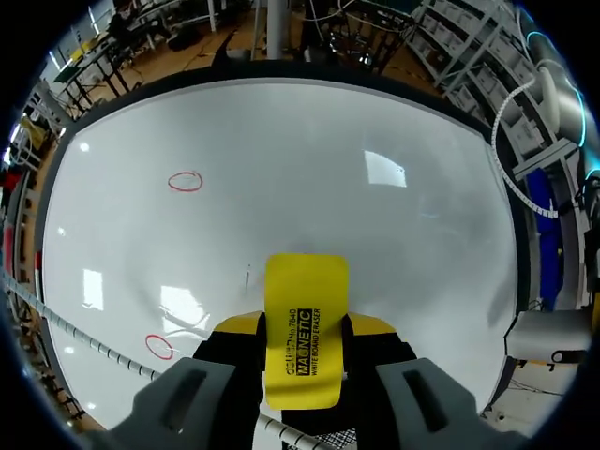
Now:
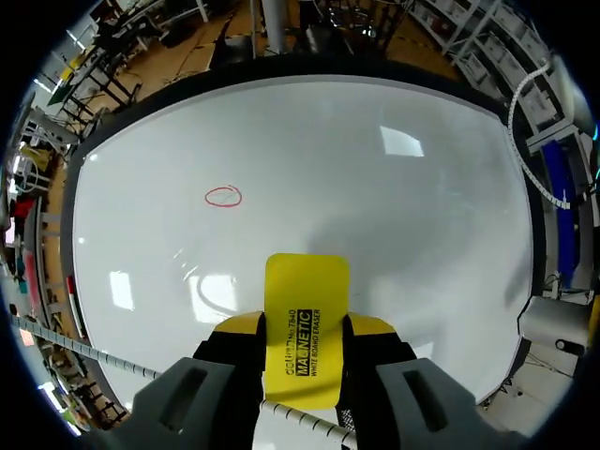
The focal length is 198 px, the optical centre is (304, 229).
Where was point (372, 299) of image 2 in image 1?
hidden
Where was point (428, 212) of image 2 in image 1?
[408, 228]
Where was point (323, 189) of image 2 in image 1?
[294, 191]
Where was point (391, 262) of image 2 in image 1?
[362, 277]
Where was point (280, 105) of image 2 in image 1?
[266, 106]
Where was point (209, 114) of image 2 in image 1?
[196, 106]
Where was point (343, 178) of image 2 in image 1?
[317, 182]
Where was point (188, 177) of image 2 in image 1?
[162, 163]
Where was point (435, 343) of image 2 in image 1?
hidden
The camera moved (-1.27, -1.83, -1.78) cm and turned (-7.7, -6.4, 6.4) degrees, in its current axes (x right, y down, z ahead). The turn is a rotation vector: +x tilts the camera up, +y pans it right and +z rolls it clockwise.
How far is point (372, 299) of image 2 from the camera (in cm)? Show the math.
In image 1: hidden, so can't triangulate
Depth by eye ≈ 17.3 cm
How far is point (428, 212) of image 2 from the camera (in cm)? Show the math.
In image 1: (408, 228)
Lens distortion: too large to triangulate
Depth by eye ≈ 18.0 cm
